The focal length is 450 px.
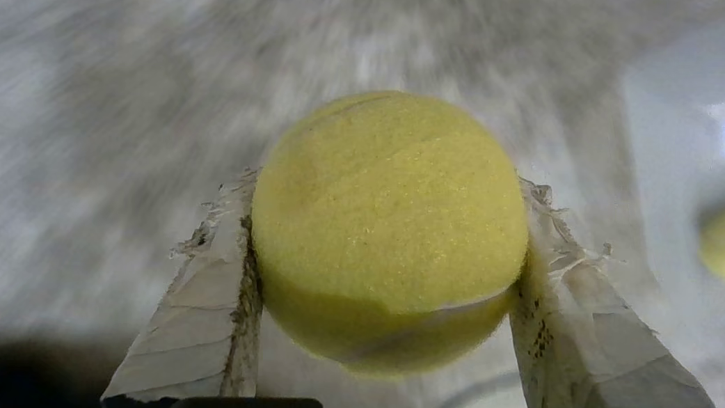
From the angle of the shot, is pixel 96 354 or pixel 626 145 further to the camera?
pixel 96 354

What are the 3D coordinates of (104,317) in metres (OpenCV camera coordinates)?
(-0.228, 0.100, 0.381)

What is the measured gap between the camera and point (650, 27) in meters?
0.294

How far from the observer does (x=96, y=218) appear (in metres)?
0.319

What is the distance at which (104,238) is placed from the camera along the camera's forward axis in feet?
1.087

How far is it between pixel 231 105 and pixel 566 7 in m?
0.216

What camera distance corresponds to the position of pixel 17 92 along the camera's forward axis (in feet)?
0.852

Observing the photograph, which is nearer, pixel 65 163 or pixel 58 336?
pixel 65 163

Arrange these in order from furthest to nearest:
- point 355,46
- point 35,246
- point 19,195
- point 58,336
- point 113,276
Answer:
point 58,336, point 113,276, point 35,246, point 19,195, point 355,46

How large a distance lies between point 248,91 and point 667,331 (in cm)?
52.2

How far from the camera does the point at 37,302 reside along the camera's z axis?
361 millimetres

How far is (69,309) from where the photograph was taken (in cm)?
37.0

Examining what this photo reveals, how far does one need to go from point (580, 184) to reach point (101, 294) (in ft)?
1.327

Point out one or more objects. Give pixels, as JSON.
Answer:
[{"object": "tennis ball", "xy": [383, 230]}]

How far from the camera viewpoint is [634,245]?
0.416m

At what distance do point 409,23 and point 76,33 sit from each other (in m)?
0.192

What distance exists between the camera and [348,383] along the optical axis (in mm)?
482

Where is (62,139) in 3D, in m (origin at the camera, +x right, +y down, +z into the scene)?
(-0.196, -0.042, 0.281)
